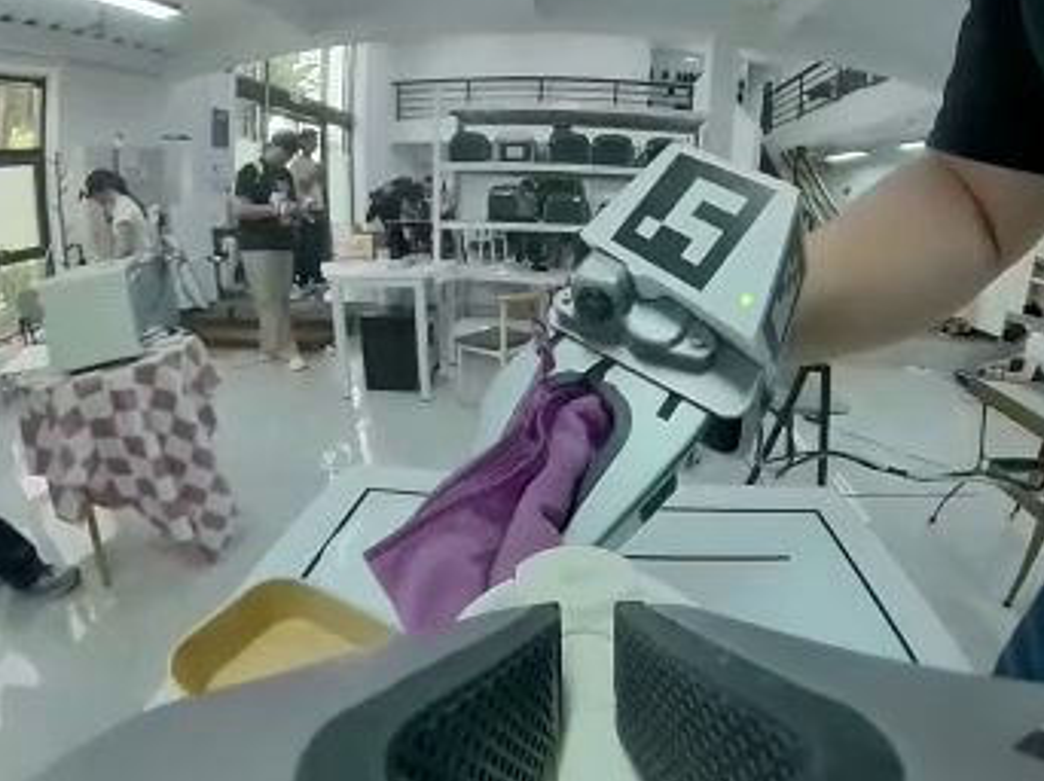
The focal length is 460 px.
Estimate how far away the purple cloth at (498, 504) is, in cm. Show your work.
True size ≈ 12.0 cm
Opposite edges: (402, 621), (595, 388)
Apparent size = sqrt((595 - 402)^2 + (621 - 388)^2) = 303 px
Depth = focal length * true size / apparent size = 460 * 12.0 / 303 = 18.2 cm
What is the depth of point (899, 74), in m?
3.248
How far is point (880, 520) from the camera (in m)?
1.889
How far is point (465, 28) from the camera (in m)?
3.254
